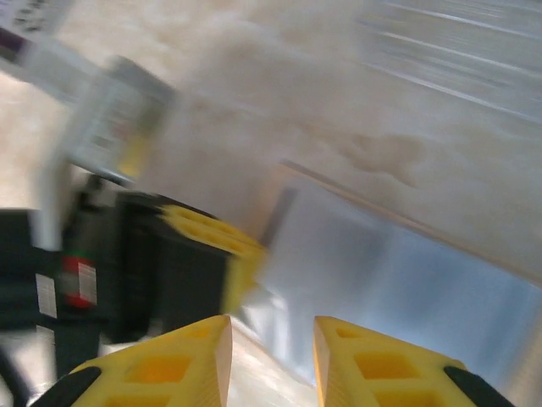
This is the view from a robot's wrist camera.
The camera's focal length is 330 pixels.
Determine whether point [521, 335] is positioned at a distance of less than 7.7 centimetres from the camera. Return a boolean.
false
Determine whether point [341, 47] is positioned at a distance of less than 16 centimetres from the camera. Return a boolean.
false
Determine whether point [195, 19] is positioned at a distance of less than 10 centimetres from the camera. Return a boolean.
false
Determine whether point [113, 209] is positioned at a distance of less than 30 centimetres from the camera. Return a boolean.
true
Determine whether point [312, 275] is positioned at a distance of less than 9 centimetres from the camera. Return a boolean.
false
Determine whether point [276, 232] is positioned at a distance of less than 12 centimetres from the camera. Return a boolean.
false
